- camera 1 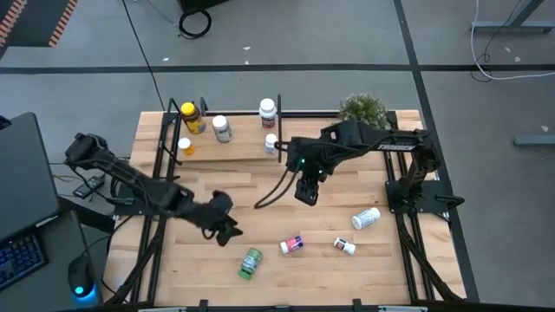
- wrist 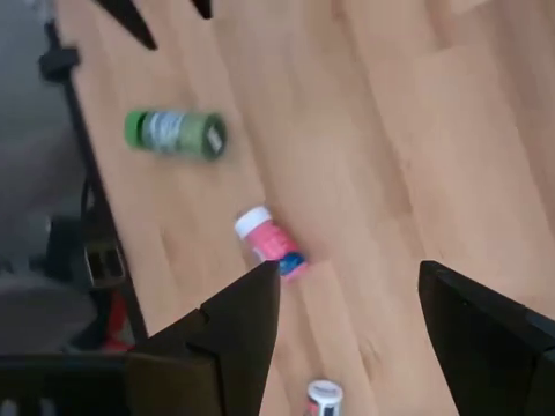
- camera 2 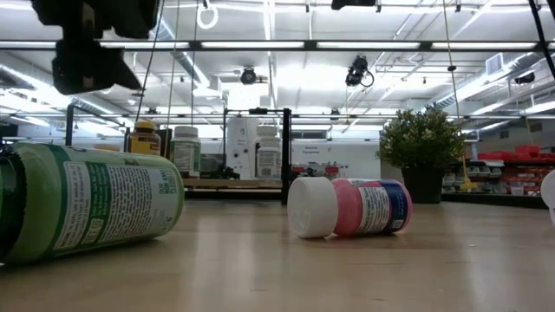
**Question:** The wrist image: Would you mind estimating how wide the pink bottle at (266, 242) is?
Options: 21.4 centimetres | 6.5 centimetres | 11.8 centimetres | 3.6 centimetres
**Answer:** 3.6 centimetres

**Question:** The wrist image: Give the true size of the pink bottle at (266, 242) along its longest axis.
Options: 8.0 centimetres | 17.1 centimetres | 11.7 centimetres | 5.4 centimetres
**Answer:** 8.0 centimetres

